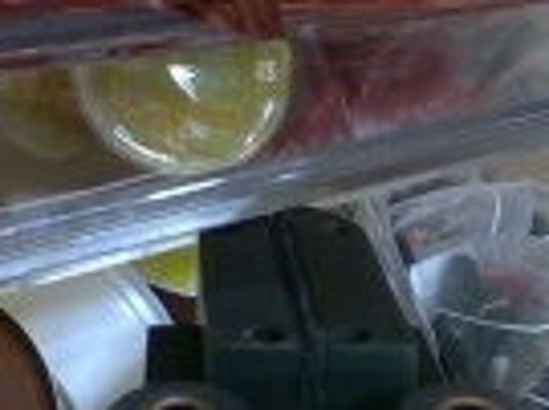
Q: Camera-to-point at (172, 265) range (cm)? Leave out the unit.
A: 19.7
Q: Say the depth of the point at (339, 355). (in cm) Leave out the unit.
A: 8.9
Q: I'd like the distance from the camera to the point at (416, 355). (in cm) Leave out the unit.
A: 9.0
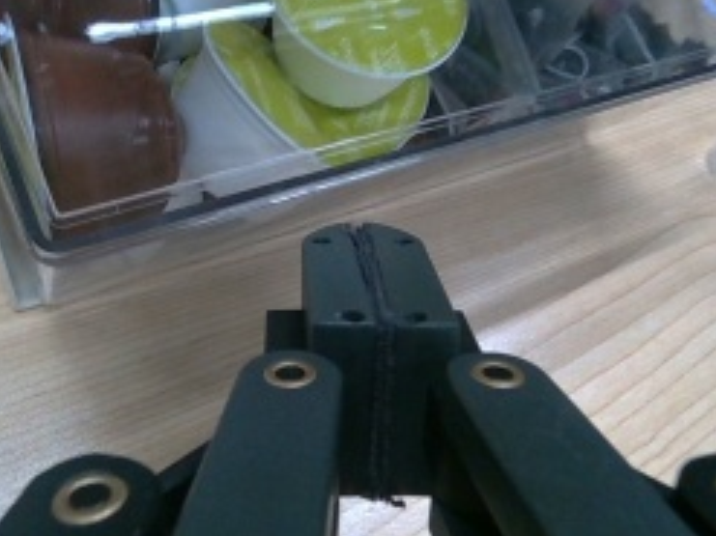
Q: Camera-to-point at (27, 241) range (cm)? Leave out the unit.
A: 10.8
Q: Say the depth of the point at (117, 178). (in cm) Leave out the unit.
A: 12.7
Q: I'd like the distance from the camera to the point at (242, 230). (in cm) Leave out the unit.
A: 22.1
